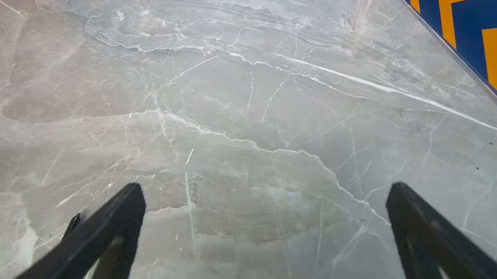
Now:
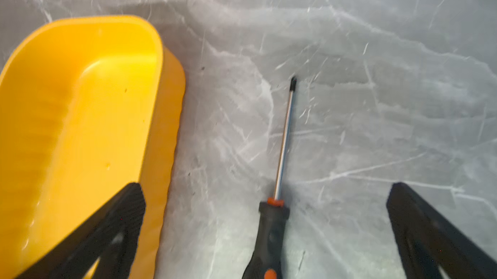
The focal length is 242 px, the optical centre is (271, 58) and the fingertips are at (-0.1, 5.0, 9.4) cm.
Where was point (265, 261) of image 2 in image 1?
out of view
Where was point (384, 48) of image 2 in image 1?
[211, 153]
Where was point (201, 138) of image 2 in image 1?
out of view
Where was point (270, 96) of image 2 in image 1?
[29, 258]
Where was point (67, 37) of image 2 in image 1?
out of view
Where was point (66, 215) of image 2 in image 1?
out of view
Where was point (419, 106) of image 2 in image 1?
[247, 228]
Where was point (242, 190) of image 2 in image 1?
out of view
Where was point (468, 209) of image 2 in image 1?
out of view
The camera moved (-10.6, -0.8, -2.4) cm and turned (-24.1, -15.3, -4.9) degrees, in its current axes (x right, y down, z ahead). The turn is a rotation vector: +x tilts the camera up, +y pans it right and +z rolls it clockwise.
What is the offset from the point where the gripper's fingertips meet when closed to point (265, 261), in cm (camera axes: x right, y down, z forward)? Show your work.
In image 1: out of view, so can't triangulate
Depth by eye ≈ 17.4 cm
Right of the camera ≈ -0.4 cm
Down from the camera ≈ 13.8 cm
From the fingertips = (right, down, depth) - fingertips = (-0.4, 13.8, 17.4) - (-0.1, 5.0, 9.4) = (-0.3, 8.8, 8.0) cm
Between the fingers? no
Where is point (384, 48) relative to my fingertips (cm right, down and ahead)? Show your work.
In image 1: (211, 153)
Lens distortion: small
With the camera's turn undone = (211, 153) rotated by (24.1, 15.3, 4.9) degrees = (276, 43)
Parallax in x = 276 - 384 = -108 px
Pixels from centre = 276 - 271 = 5 px
Depth = (focal length · move right - pixels from centre · move ahead) / parallax = (242 · (-10.6) - 5 · (-2.4)) / (-108) = (-2565.2 - (-12)) / (-108) = -2553.2 / (-108) = 23.6 cm
Right of the camera ≈ 11.2 cm
Down from the camera ≈ -0.9 cm
From the fingertips = (right, down, depth) - fingertips = (11.2, -0.9, 23.6) - (-0.1, 5.0, 9.4) = (11.3, -5.9, 14.2) cm
Between the fingers? no
